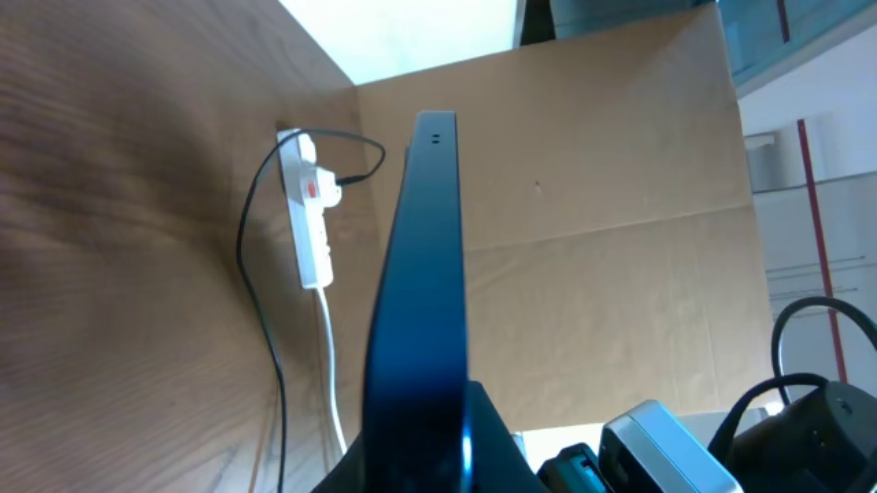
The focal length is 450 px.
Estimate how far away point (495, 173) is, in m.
0.93
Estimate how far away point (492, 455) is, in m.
0.06
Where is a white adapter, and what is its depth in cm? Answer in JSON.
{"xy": [309, 180], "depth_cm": 54.6}
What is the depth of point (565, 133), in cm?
90.1
